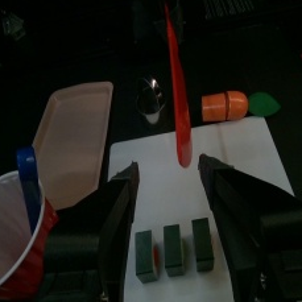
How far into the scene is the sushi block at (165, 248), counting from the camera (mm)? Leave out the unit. 226
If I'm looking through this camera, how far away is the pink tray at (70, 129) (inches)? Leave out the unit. 15.4
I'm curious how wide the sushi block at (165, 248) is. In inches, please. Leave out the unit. 0.7
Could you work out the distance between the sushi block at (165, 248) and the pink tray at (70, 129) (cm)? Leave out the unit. 26.8
